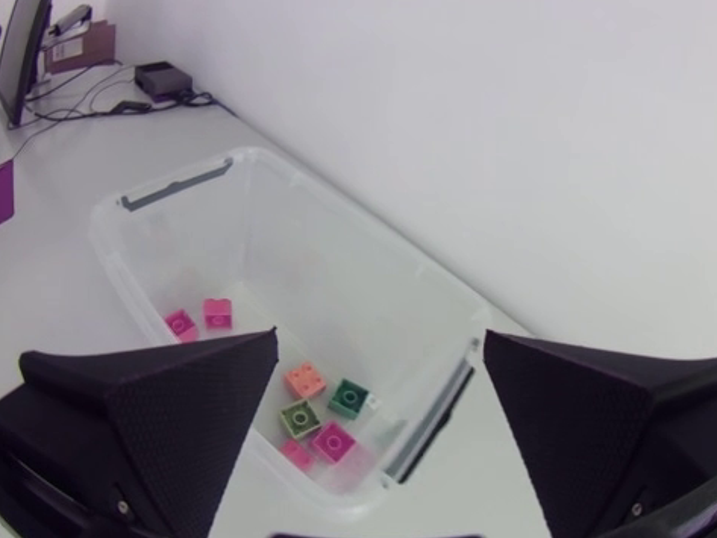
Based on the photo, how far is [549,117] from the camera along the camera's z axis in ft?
1.171

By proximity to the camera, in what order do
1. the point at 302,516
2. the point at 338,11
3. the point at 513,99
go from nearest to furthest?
1. the point at 302,516
2. the point at 513,99
3. the point at 338,11

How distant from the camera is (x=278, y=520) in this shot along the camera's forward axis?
0.802 feet

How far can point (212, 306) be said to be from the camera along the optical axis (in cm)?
34.8

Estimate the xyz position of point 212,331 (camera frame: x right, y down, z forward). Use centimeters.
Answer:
(-16.5, 7.1, 36.3)

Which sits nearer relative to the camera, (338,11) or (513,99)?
(513,99)

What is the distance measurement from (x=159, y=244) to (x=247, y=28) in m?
0.631

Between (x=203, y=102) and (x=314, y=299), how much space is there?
0.728m

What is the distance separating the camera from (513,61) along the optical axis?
0.352m

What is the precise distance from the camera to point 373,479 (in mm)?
145

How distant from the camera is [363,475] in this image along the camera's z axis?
15.4 centimetres

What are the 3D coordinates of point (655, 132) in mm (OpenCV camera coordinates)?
(349, -158, 270)

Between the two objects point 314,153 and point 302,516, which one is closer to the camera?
point 302,516

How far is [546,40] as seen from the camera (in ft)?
1.015

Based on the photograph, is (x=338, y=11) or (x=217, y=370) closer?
(x=217, y=370)

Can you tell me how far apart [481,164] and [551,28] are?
0.221 m

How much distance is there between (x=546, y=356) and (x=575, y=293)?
1.492 feet

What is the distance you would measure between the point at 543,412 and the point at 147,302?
198 millimetres

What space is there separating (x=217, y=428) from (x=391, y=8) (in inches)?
22.10

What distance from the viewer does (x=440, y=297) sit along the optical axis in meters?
0.262

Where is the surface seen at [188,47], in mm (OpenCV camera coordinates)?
(-542, -668, 810)

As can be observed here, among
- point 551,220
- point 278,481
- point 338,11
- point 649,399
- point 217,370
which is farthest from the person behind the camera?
point 338,11

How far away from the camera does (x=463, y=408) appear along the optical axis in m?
0.372
